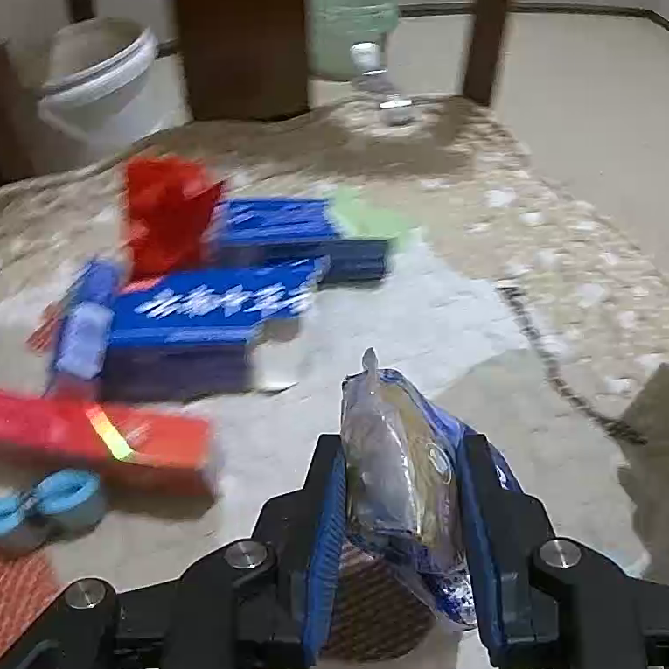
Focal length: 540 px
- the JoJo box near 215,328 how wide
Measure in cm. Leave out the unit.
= 6
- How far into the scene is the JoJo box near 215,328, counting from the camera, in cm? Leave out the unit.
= 24
